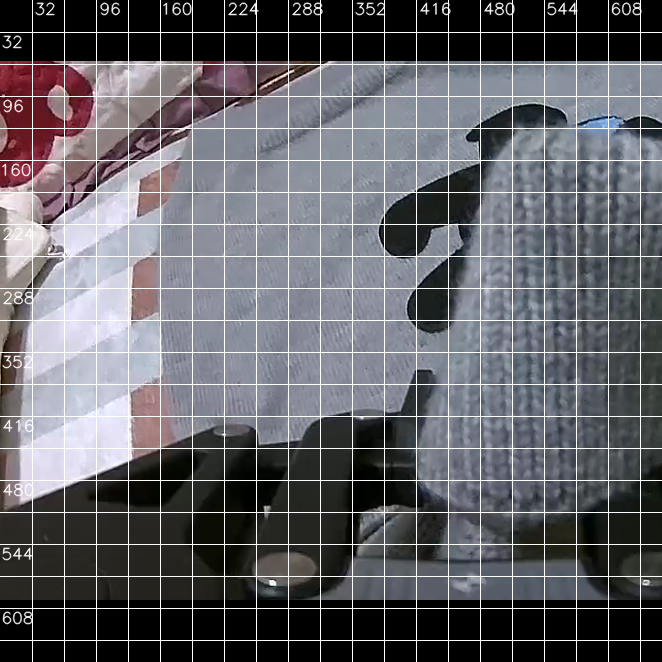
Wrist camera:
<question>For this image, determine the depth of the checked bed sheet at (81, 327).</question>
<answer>About 49.7 centimeters.</answer>
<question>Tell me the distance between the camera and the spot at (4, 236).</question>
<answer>About 55.4 centimeters.</answer>
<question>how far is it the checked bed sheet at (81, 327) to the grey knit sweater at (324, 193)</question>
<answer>About 23.5 centimeters.</answer>
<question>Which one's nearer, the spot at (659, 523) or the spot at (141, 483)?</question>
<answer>The spot at (659, 523).</answer>
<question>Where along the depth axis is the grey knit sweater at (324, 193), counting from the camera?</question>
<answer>About 44.0 centimeters.</answer>
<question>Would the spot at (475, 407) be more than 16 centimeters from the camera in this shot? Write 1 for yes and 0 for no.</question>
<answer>0</answer>
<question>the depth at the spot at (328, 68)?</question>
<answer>About 56.3 centimeters.</answer>
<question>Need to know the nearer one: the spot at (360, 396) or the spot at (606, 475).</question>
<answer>The spot at (606, 475).</answer>
